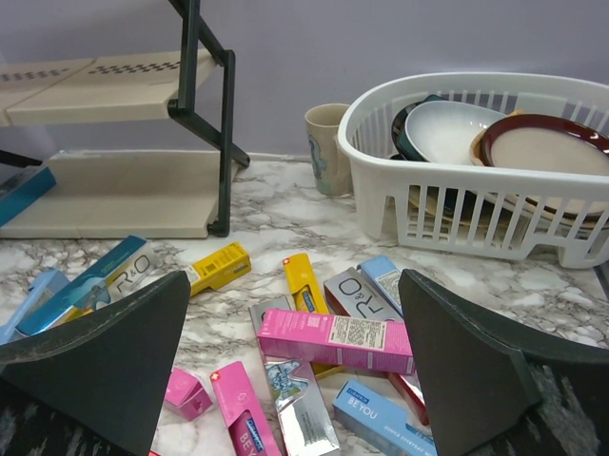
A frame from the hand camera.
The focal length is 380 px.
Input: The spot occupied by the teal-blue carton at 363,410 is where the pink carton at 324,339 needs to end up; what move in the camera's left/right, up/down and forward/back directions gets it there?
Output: 0.035 metres right, 0.061 metres down, 0.022 metres back.
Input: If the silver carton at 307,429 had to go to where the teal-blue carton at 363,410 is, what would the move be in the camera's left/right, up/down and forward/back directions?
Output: 0.052 metres right, 0.013 metres up, 0.008 metres forward.
